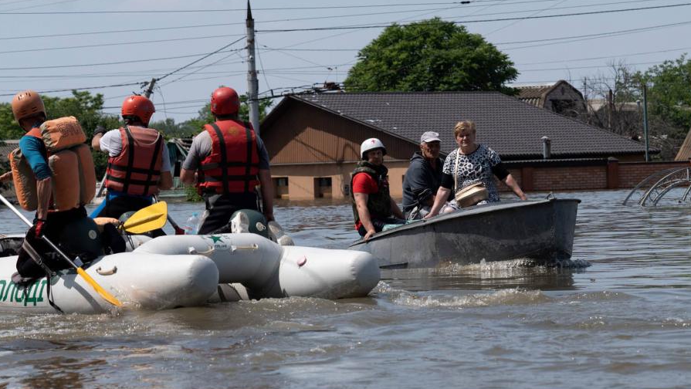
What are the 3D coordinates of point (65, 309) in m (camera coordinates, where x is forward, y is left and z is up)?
(8.63, 2.06, -0.85)

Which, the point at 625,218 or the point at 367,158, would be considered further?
the point at 625,218

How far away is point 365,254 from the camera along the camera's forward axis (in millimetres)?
9218

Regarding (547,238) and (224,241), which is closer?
(224,241)

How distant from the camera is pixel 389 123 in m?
56.7

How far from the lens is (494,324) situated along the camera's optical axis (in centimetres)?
736

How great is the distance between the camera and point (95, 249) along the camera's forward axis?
8808mm

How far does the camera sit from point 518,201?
11.1 metres

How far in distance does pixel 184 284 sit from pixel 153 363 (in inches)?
64.9

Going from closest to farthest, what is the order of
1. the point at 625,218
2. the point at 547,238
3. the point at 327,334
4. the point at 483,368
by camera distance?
the point at 483,368 → the point at 327,334 → the point at 547,238 → the point at 625,218

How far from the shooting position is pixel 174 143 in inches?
2028

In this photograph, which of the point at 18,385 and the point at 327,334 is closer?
the point at 18,385

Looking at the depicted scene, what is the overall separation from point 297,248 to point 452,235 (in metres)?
2.50

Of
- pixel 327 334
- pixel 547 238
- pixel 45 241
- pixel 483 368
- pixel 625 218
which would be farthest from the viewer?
pixel 625 218

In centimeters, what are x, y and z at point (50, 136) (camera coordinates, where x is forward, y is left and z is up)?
(849, 213, 42)

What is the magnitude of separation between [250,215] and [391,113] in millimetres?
48778

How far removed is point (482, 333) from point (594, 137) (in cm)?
5504

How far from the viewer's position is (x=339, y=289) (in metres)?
8.96

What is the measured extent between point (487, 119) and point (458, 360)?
55188 millimetres

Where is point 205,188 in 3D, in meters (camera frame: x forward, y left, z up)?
(9.43, 1.12, 0.05)

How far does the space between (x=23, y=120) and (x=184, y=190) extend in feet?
191

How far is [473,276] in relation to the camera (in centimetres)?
1107

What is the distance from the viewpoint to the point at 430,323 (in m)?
7.53
